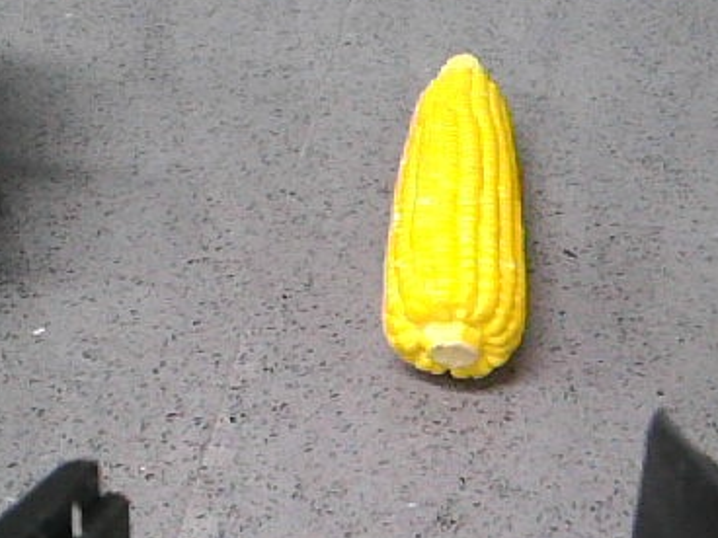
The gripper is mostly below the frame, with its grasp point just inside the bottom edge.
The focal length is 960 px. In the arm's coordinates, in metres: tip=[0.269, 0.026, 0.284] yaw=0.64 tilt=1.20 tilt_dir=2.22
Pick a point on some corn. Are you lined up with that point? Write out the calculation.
Corn: pixel (455, 277)
Where the gripper would land if lowered straight down: below the image
Offset right in the image ~ 0.025 m
Offset up in the image ~ 0.174 m
Image right, in the arm's axes = (cos(yaw), sin(yaw)) = (cos(0.64), sin(0.64)) = (0.802, 0.597)
Image up, in the arm's axes = (-sin(yaw), cos(yaw)) = (-0.597, 0.802)
Move = offset right * image right + offset up * image up = 0.025 * (0.802, 0.597) + 0.174 * (-0.597, 0.802) = (-0.084, 0.154) m
Target = tip + move = (0.269, 0.026) + (-0.084, 0.154) = (0.185, 0.180) m
Distance to move = sqrt((-0.084)**2 + 0.154**2) = 0.175 m
Lined up (within 0.02 m)? 0.175 >= 0.02, so no
